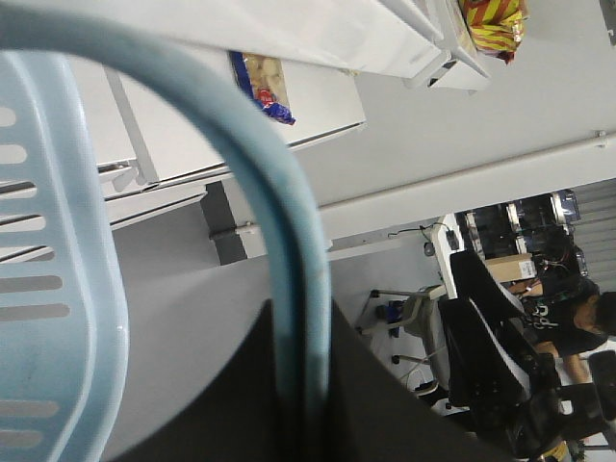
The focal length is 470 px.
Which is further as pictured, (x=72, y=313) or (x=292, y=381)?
(x=72, y=313)

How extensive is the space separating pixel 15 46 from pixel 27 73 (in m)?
0.15

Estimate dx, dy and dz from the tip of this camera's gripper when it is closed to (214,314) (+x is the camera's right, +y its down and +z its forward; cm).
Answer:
(-27.6, 29.9, 143.6)

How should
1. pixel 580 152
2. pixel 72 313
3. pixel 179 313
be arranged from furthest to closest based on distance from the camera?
pixel 179 313 > pixel 580 152 > pixel 72 313

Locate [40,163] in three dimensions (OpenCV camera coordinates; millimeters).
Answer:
(-123, -24, 229)

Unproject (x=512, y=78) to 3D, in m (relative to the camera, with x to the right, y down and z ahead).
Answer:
(0.531, -0.337, 1.191)

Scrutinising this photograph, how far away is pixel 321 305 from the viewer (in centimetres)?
8.8

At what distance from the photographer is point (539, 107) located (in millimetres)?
1184

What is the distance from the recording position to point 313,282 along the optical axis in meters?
0.09

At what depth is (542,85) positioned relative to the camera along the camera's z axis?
117.2 cm

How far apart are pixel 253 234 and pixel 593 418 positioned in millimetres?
1257

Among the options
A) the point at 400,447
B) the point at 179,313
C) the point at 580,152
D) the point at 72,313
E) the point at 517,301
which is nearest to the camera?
the point at 400,447

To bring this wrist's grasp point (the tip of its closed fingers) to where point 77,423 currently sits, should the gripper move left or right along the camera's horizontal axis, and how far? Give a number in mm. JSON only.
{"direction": "left", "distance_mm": 106}

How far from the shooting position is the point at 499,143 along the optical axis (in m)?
1.23

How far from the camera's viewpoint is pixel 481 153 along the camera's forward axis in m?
1.25

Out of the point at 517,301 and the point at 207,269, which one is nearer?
the point at 517,301

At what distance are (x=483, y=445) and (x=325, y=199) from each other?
1.37m

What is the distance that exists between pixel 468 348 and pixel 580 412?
91 millimetres

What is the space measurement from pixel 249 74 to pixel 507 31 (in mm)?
345

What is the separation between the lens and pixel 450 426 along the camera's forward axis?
0.07 m

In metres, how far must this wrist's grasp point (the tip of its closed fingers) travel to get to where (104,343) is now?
0.17

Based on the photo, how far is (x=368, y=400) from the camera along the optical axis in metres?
0.07

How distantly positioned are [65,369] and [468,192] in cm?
119.6

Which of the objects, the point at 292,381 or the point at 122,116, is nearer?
the point at 292,381

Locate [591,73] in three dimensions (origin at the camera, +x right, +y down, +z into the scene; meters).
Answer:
(0.691, -0.332, 1.132)

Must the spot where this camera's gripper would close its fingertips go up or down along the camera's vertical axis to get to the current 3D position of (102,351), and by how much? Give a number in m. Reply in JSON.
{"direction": "down", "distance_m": 0.042}

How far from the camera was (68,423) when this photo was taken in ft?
0.76
